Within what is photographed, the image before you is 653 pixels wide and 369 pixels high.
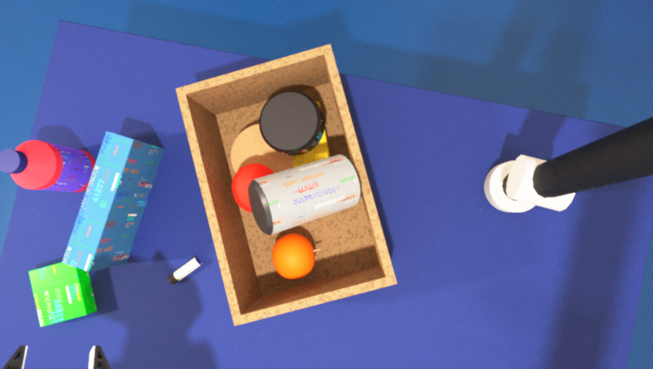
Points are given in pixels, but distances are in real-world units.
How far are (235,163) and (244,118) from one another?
0.273ft

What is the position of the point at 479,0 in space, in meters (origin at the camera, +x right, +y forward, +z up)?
(0.466, 1.314, 0.562)

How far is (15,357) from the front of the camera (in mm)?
359

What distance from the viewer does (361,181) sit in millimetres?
515

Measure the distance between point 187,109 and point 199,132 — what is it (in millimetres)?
33

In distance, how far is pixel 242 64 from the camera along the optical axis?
0.657 meters

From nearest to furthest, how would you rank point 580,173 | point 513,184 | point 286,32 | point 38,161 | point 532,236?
point 580,173 → point 513,184 → point 38,161 → point 532,236 → point 286,32

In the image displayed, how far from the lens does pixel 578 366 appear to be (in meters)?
0.600

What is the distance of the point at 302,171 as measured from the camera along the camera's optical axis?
19.33 inches

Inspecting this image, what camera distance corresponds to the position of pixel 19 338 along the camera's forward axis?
2.145ft

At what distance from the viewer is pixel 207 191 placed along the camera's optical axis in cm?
52.6

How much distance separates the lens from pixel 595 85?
1276 millimetres

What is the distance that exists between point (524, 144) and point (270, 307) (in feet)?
1.384

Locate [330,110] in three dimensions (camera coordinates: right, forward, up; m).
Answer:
(0.006, 0.641, 0.111)

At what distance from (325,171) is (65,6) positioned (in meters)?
1.363

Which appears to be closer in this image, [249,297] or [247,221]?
[249,297]

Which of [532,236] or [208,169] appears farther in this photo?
[532,236]
